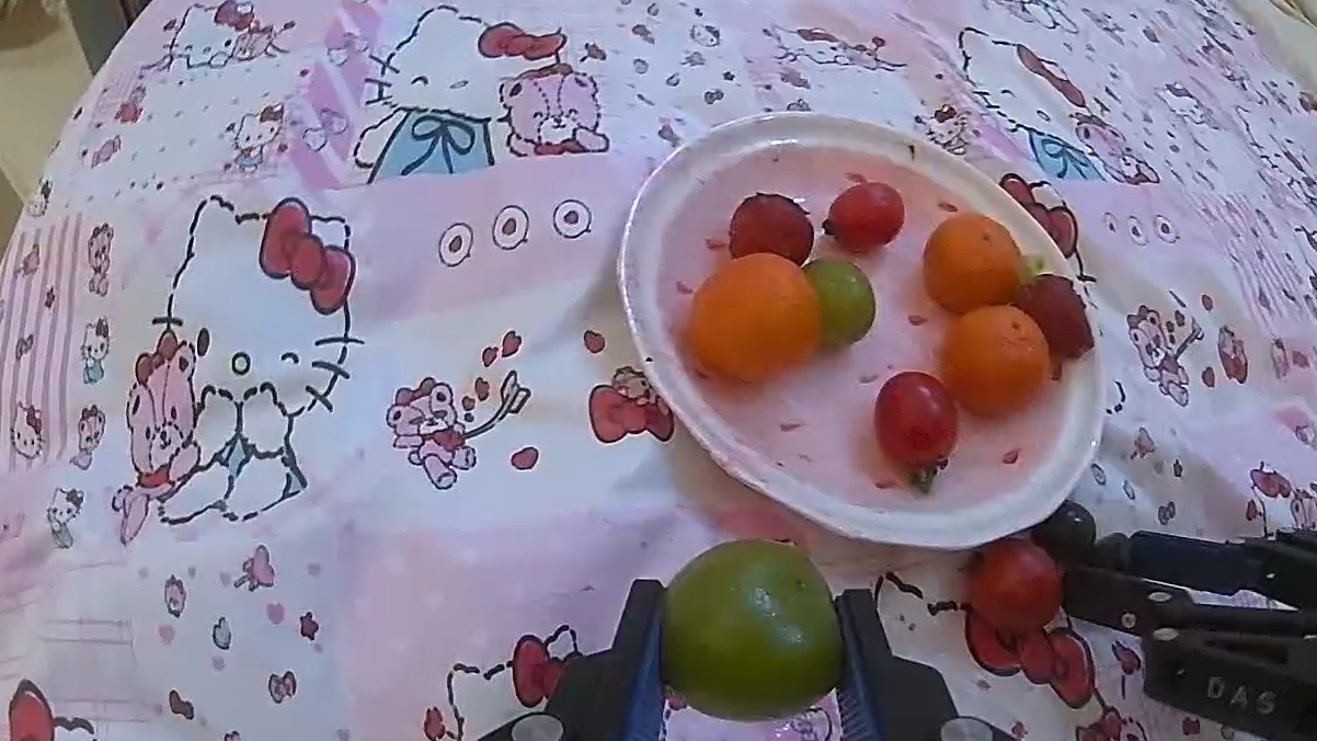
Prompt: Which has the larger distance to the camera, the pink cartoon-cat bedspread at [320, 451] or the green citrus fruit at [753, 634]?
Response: The farther one is the pink cartoon-cat bedspread.

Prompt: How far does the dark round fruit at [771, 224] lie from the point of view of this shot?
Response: Somewhere near 242 mm.

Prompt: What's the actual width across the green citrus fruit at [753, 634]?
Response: Roughly 28 mm.

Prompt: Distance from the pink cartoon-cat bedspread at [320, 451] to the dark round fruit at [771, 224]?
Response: Roughly 176 mm in a straight line.

